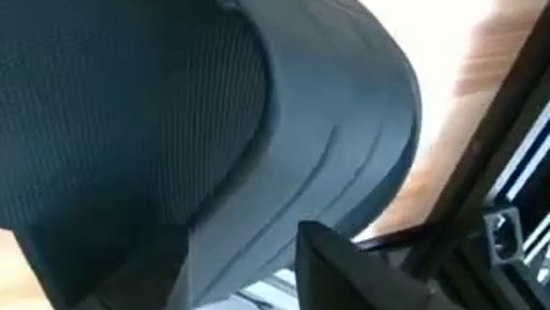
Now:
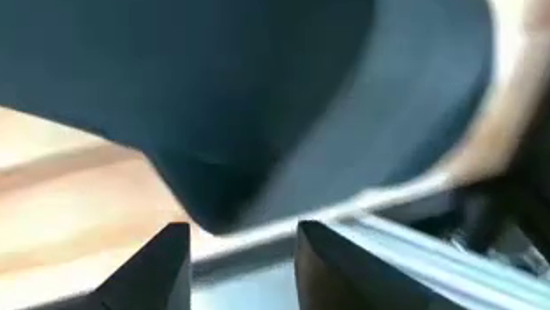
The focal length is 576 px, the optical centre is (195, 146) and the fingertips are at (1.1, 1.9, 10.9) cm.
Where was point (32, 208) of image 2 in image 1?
out of view
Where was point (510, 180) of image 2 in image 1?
[434, 235]
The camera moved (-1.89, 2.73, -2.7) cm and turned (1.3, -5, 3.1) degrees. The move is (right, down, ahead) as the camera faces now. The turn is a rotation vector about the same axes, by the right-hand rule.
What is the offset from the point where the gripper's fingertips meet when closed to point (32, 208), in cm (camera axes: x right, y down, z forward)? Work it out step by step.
In image 1: out of view, so can't triangulate
Depth by eye: about 22.9 cm
Right of the camera = (x - centre x) * depth / focal length = (32 - 195) * 22.9 / 576 = -6.5 cm
Down from the camera = (y - centre y) * depth / focal length = (208 - 146) * 22.9 / 576 = 2.5 cm
Offset = (right, down, depth) - fingertips = (-6.5, 2.5, 22.9) - (1.1, 1.9, 10.9) = (-7.6, 0.6, 12.0) cm
Between the fingers? no
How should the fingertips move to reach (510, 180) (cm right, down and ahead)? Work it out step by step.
In image 1: (434, 235)
Lens distortion: small
With the camera's turn undone = (434, 235) rotated by (-1.3, 5, -3.1) degrees = (501, 237)
Disparity in y = 237 - 180 = 57 px
Pixels from centre = 237 - 146 = 91 px
Depth = (focal length * move down - pixels from centre * move ahead) / disparity = (576 * 2.73 - 91 * (-2.7)) / 57 = (1572.48 - (-245.7)) / 57 = 1818.18 / 57 = 31.9 cm
Right of the camera: about 17.6 cm
Down from the camera: about 1.9 cm
Offset = (right, down, depth) - fingertips = (17.6, 1.9, 31.9) - (1.1, 1.9, 10.9) = (16.5, 0.0, 21.0) cm
Between the fingers? no
